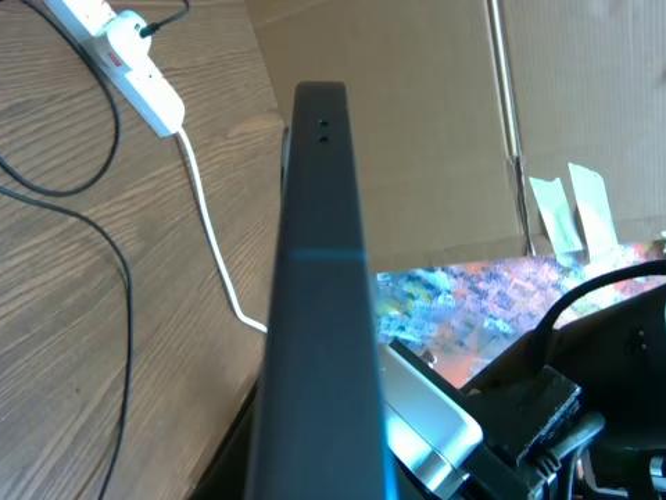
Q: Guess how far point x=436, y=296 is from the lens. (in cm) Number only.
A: 110.2
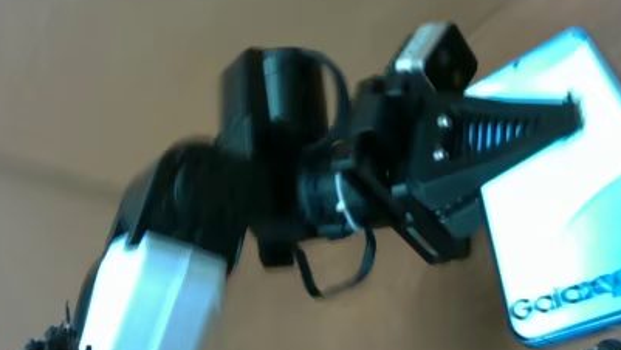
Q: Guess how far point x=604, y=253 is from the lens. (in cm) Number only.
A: 17.0
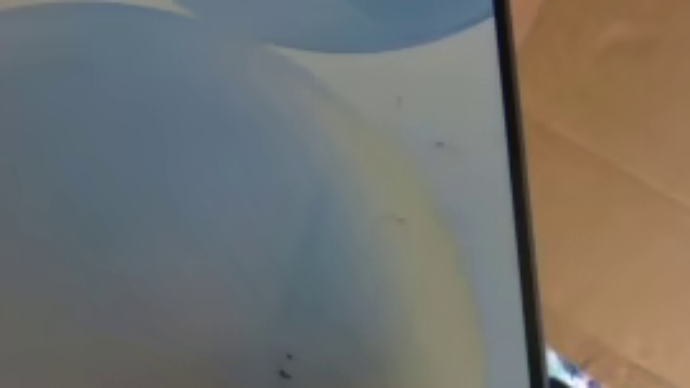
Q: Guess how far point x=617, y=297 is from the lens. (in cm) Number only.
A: 90.5
